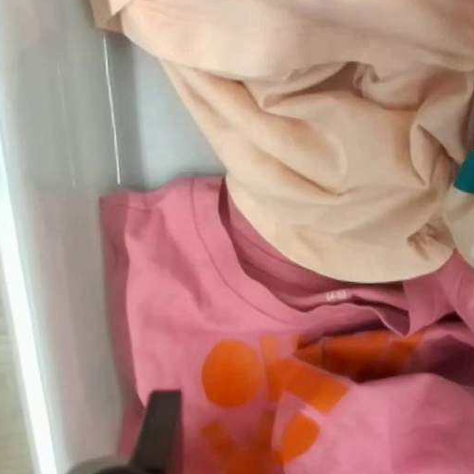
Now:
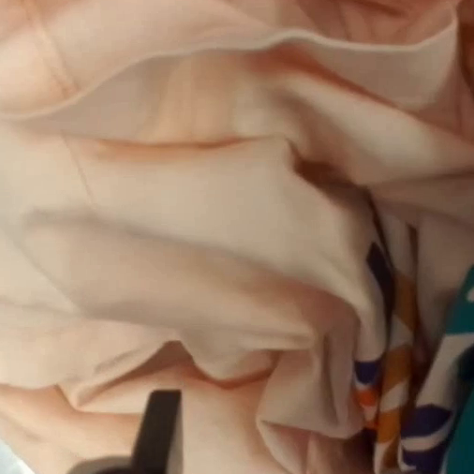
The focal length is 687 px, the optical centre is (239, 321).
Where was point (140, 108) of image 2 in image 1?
out of view
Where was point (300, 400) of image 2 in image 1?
[450, 115]
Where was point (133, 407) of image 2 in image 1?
[305, 115]
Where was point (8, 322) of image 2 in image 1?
[241, 20]
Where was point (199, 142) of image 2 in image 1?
out of view
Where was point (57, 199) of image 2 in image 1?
out of view
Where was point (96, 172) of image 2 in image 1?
out of view
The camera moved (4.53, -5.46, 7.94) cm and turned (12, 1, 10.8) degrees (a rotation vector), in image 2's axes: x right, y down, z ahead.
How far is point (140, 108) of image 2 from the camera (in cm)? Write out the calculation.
In image 1: out of view, so can't triangulate
Depth by eye ≈ 14.0 cm
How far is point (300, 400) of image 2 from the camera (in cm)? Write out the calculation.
In image 1: (450, 115)
Lens distortion: small
With the camera's turn undone = (450, 115) rotated by (-12, -1, -10.8) degrees = (401, 232)
Disparity in y = 232 - 400 = -168 px
Pixels from centre = 232 - 321 = -89 px
Depth = (focal length · move down - pixels from centre · move ahead) / disparity = (687 · (-5.46) - (-89) · 7.94) / (-168) = (-3751.02 - (-706.66)) / (-168) = -3044.36 / (-168) = 18.1 cm
